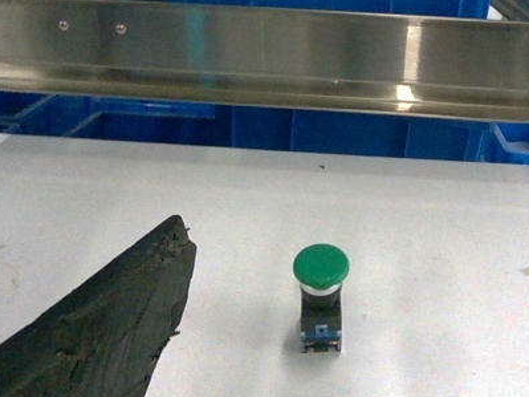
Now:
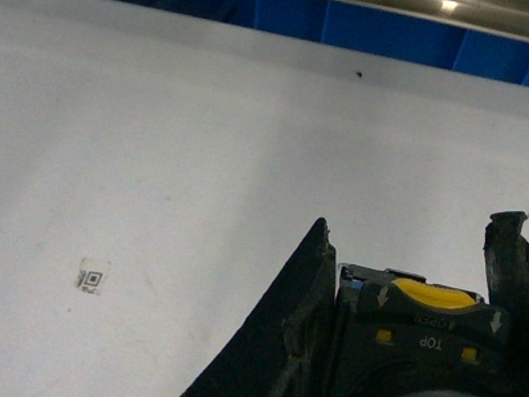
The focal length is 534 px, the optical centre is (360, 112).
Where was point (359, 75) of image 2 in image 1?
[322, 167]
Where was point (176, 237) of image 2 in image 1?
[202, 280]
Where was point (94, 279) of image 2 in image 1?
hidden
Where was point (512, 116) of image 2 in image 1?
[436, 178]
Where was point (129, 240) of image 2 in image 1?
hidden
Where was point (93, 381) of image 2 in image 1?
[154, 376]
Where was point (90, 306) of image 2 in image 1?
hidden
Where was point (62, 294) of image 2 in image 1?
hidden
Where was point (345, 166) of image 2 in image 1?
[319, 223]
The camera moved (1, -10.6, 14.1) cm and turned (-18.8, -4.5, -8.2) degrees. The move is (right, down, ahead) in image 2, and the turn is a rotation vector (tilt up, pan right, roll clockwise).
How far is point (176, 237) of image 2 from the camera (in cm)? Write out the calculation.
In image 1: (202, 280)
Lens distortion: small
Corrected for the turn = (202, 280) rotated by (18.8, 4.5, 8.2) degrees = (243, 79)
Parallax in y = 79 - 237 = -158 px
Pixels from centre = 79 - 112 = -33 px
Depth = (focal length · move down - pixels from centre · move ahead) / parallax = (534 · (-10.6) - (-33) · 14.1) / (-158) = (-5660.4 - (-465.3)) / (-158) = -5195.1 / (-158) = 32.9 cm
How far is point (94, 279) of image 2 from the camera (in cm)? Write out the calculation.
In image 1: hidden, so can't triangulate
Depth ≈ 30.7 cm
